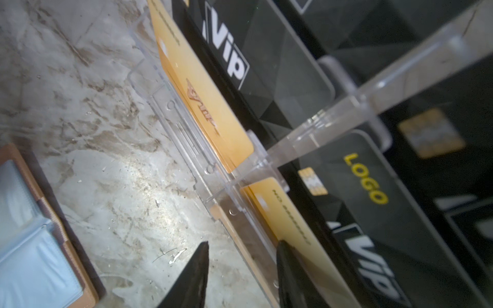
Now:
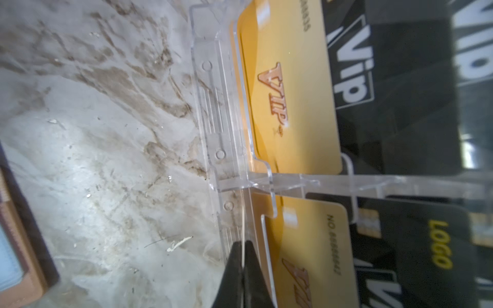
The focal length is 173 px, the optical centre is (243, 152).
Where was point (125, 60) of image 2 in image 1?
[109, 123]
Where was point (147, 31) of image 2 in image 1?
[117, 95]
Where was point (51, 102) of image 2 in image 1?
[76, 169]
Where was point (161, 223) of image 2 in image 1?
[160, 240]
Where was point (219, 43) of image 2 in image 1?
[168, 79]
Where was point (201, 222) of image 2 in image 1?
[190, 235]
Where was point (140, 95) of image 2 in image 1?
[124, 144]
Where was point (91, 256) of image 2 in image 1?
[120, 273]
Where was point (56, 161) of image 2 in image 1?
[87, 208]
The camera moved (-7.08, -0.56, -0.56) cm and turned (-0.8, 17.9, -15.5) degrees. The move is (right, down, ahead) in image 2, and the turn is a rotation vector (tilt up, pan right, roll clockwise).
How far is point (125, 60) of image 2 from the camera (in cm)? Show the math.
In image 1: (109, 123)
Lens distortion: small, but non-square pixels can throw off triangulation
Depth by eye ~ 11.8 cm
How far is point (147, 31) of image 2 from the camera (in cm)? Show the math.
In image 1: (117, 95)
Lens distortion: small, but non-square pixels can throw off triangulation
Depth by eye ~ 12.0 cm
